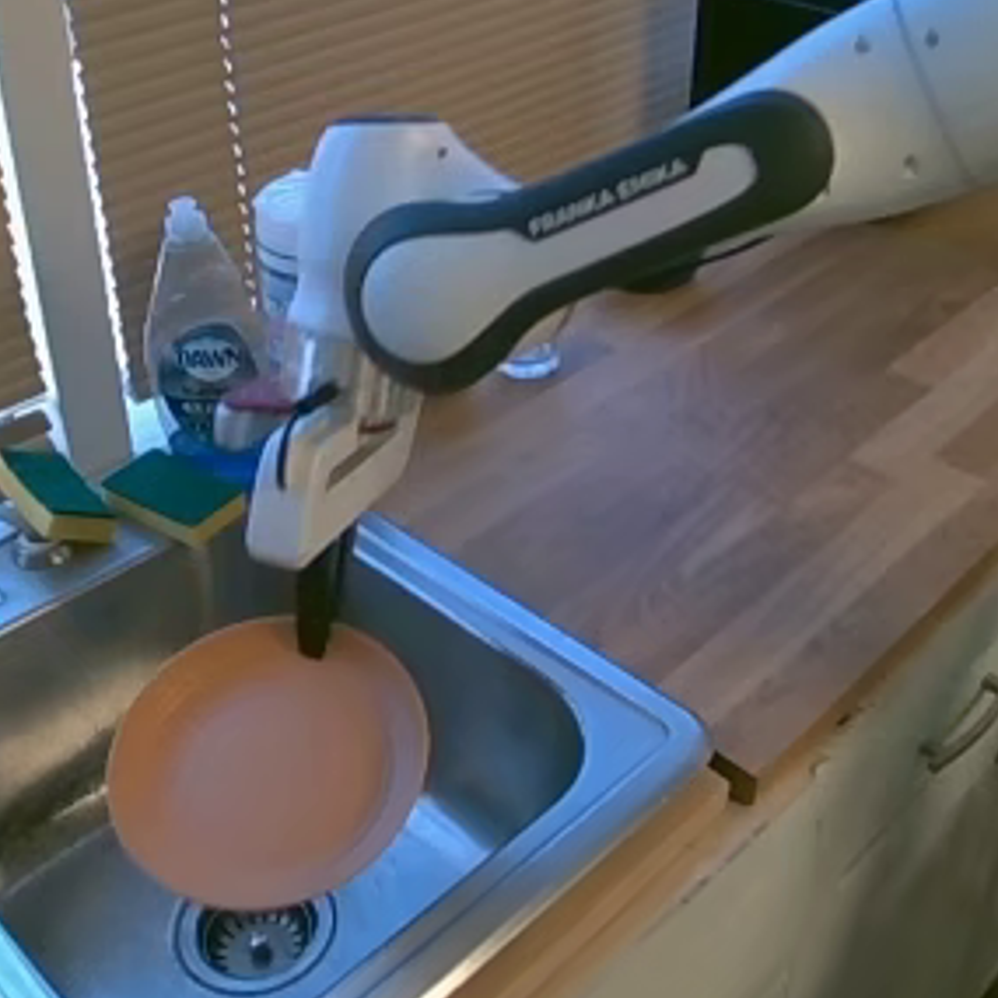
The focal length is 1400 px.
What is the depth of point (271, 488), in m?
0.806
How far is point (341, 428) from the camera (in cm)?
83.5
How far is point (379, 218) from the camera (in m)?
0.815
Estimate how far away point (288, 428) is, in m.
0.793
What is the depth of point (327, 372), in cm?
84.0
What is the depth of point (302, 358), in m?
0.847
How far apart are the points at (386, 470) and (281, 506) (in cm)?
14.9
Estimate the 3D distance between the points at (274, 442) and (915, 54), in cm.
40.1
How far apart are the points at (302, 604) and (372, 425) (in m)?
0.136
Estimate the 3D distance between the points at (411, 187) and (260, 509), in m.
0.206
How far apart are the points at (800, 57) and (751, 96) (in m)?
0.037
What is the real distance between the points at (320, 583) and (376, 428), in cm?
11.3
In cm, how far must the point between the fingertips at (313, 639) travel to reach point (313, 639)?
0.9
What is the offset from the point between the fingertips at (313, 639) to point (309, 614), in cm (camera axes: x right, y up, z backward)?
-0.1, 1.9, 1.6
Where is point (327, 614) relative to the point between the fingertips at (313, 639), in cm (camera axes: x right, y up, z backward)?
1.1, 2.0, 2.0
